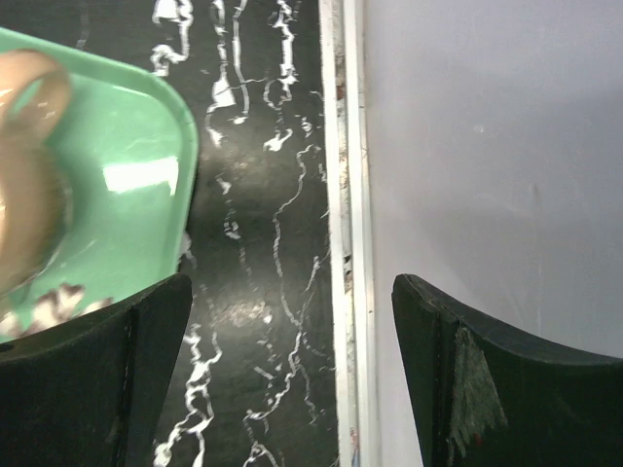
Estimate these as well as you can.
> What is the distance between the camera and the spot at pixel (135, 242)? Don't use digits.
twenty-six centimetres
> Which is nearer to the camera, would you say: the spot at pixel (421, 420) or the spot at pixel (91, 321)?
the spot at pixel (91, 321)
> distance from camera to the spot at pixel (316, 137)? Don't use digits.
twenty-eight centimetres
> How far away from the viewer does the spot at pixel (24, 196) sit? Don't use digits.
seventeen centimetres
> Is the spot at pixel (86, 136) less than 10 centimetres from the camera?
no
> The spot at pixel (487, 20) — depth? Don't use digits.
eighteen centimetres
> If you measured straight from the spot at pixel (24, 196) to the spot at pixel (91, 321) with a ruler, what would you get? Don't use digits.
twelve centimetres
